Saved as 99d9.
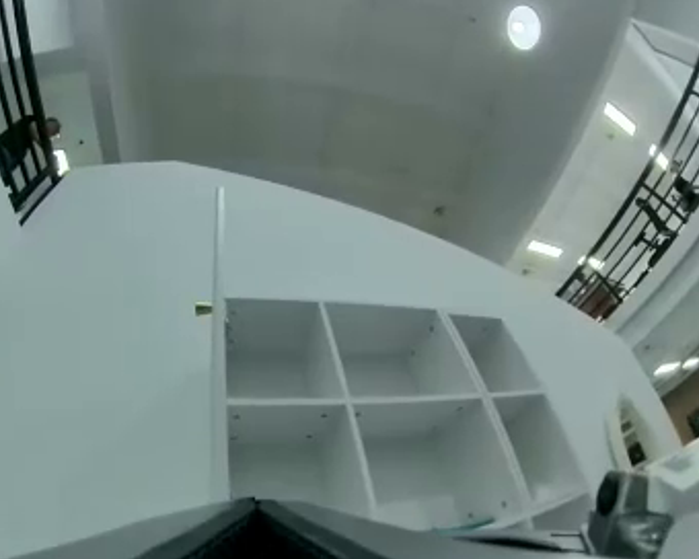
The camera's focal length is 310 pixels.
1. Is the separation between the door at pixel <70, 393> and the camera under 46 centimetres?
No.
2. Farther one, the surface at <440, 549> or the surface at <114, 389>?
The surface at <114, 389>.
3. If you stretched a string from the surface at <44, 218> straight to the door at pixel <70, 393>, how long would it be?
129.0 centimetres.
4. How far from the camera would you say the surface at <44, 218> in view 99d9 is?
122.1 centimetres.
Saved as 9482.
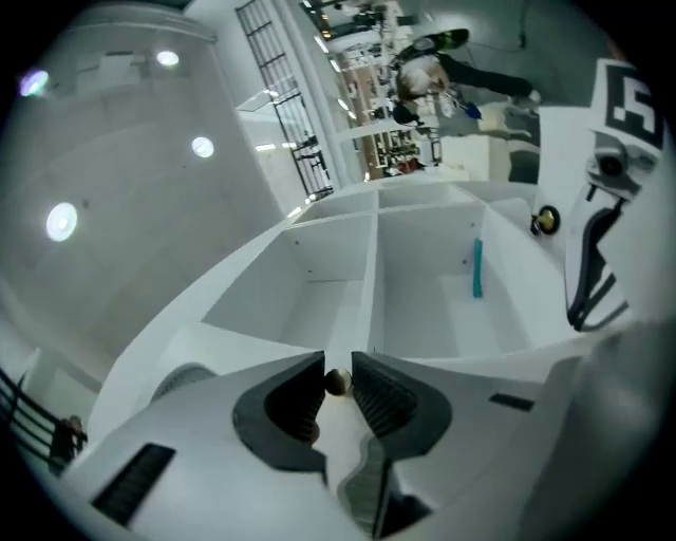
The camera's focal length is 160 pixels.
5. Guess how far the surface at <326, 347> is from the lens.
42.4 centimetres.
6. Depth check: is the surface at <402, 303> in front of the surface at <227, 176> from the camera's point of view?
Yes.
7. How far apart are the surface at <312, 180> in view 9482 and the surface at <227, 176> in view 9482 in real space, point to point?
296.9 centimetres.
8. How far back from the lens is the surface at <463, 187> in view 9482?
53.4 centimetres.
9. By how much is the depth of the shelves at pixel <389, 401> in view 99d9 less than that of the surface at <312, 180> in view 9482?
483.1 centimetres.
